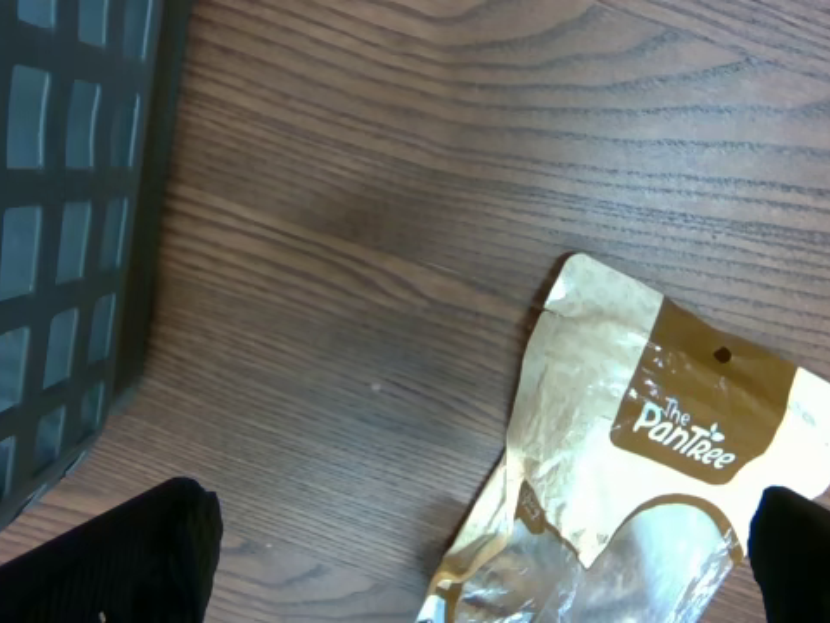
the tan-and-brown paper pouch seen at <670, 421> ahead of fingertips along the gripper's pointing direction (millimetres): 113
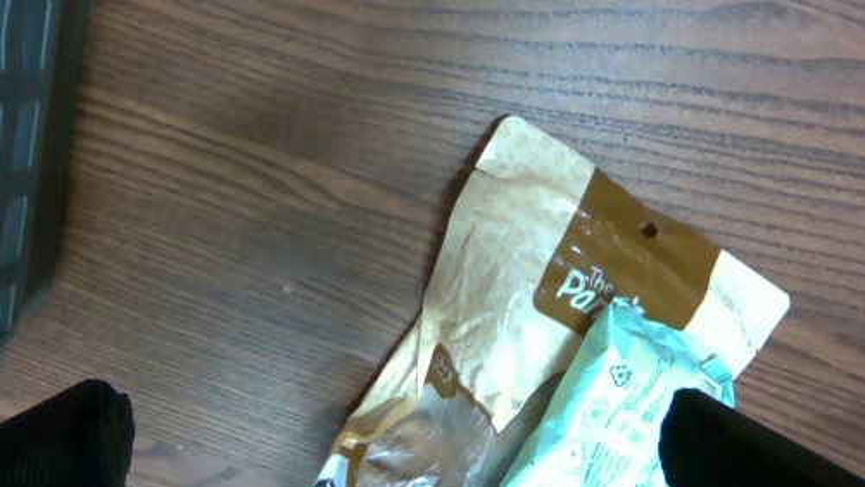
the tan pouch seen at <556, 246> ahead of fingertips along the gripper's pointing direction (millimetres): 123
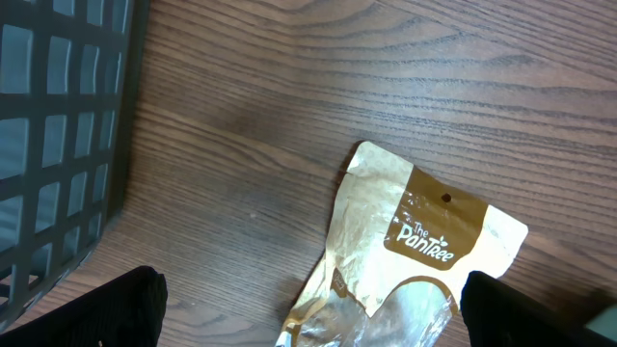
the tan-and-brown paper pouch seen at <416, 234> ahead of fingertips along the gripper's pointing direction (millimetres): 113
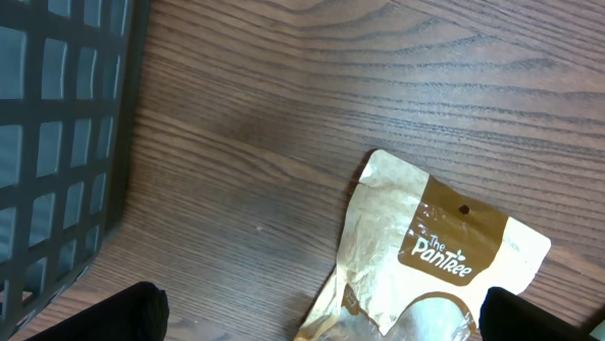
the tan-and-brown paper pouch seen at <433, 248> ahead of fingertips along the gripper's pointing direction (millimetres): 113
